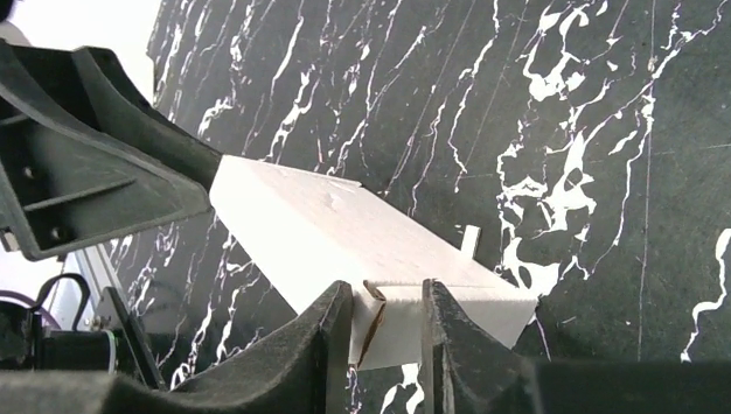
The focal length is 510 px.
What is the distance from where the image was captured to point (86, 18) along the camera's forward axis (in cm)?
63.4

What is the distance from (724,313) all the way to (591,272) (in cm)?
4.5

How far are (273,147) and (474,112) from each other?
0.580 ft

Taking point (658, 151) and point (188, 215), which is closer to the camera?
point (658, 151)

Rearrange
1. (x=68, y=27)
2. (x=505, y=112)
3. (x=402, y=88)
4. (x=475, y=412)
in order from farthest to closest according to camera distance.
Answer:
1. (x=68, y=27)
2. (x=402, y=88)
3. (x=505, y=112)
4. (x=475, y=412)

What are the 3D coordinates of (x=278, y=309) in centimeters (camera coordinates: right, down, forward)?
(-5.5, 6.6, 32.6)

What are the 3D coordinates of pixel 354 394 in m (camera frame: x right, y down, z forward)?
(-0.005, 0.097, 0.258)

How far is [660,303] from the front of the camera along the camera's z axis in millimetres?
158

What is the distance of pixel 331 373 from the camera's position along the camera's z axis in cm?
11.8

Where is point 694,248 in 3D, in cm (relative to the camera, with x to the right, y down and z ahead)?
(10.7, 1.4, 15.4)

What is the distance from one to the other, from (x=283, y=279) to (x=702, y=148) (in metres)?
0.150

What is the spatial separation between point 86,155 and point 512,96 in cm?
19.3

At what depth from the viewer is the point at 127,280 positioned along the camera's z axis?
543 mm

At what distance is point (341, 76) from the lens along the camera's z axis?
1.067ft

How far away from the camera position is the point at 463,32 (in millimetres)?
253

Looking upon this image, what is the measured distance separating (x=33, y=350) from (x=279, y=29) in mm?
335

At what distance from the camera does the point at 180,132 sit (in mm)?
289

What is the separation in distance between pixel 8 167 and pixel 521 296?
0.738 ft

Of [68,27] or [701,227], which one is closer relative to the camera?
[701,227]

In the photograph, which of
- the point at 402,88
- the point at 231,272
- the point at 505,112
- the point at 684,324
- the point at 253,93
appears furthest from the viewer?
the point at 253,93

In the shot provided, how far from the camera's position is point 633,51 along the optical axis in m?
0.184

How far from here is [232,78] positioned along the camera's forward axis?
1.461ft

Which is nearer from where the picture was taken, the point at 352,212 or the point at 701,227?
the point at 701,227
